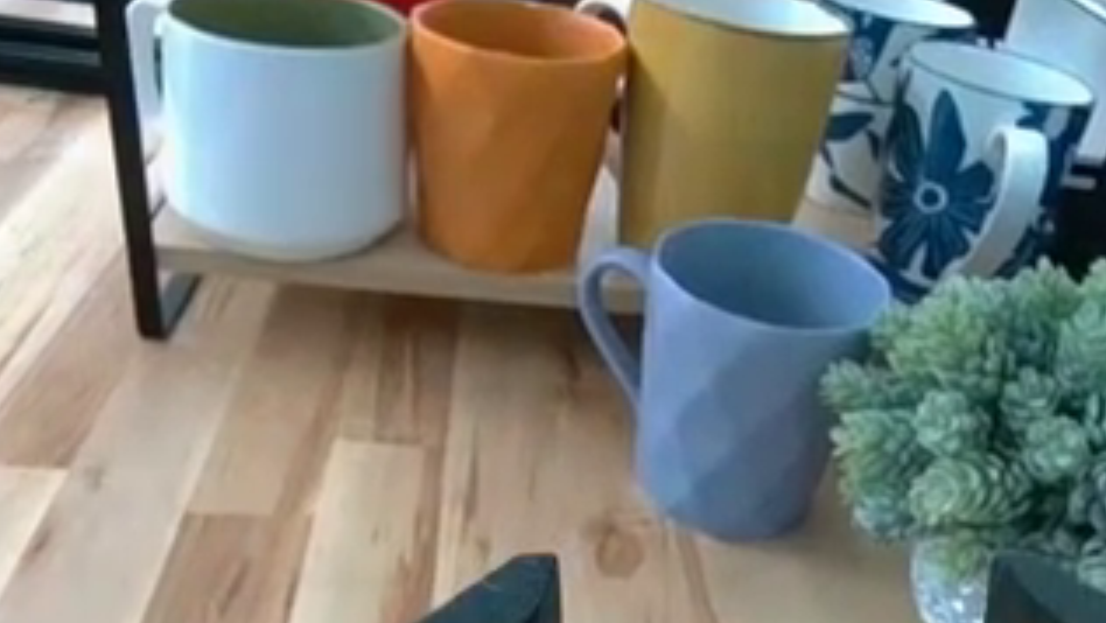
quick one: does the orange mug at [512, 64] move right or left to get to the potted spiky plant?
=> right
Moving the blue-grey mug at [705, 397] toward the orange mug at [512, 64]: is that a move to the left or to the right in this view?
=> left
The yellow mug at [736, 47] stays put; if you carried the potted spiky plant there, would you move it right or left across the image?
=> left
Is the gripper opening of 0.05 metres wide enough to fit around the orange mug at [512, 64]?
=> no
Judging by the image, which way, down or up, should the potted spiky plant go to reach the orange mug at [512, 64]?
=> up
